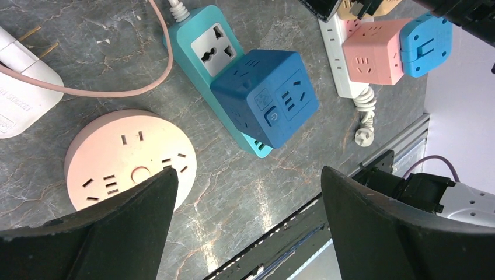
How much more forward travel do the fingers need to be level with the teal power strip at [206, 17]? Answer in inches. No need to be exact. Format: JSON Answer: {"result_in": 5}
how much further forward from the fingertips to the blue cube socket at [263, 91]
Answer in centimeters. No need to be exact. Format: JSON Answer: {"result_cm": 6}
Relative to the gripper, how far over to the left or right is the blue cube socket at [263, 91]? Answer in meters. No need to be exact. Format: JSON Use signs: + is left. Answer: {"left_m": -0.01}
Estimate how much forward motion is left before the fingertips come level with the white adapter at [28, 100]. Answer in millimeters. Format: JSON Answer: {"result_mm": 44}
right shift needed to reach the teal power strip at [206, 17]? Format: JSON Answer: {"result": false}
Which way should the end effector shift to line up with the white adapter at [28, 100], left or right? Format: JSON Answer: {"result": "left"}
